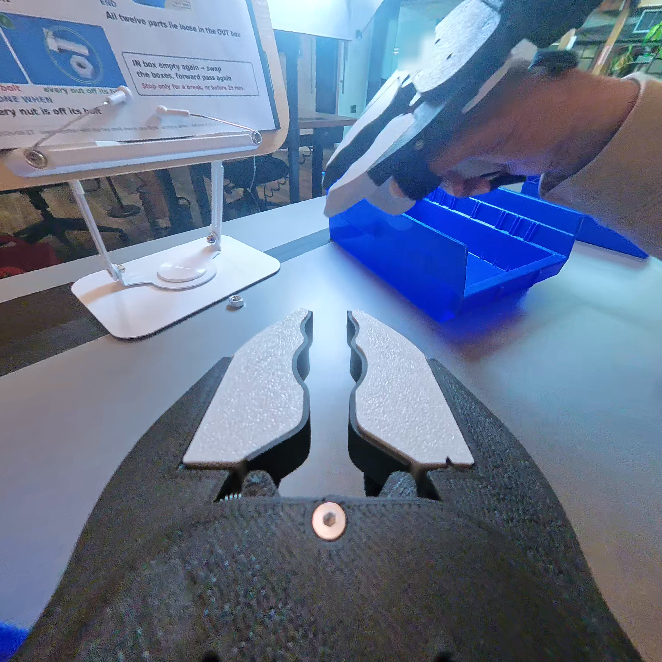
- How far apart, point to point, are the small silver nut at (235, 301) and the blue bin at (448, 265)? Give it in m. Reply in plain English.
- The blue bin at (448, 265) lies at a distance from the small silver nut at (235, 301) of about 0.24 m.
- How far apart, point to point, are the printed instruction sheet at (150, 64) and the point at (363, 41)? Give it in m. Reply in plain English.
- The point at (363, 41) lies at a distance from the printed instruction sheet at (150, 64) of about 6.54 m.
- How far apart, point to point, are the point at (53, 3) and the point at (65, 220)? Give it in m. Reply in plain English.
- The point at (65, 220) lies at a distance from the point at (53, 3) of about 2.27 m.
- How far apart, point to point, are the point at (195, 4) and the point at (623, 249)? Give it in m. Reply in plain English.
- The point at (623, 249) lies at a distance from the point at (195, 4) of about 0.78 m.
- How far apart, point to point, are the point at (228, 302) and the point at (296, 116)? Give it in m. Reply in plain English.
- The point at (296, 116) lies at a distance from the point at (228, 302) of about 0.50 m.
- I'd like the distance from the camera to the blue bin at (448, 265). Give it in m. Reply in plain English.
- The blue bin at (448, 265) has a depth from the camera of 0.29 m.
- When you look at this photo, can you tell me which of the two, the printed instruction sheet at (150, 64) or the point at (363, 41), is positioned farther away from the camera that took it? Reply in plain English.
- Of the printed instruction sheet at (150, 64) and the point at (363, 41), the one with the larger depth is the point at (363, 41).
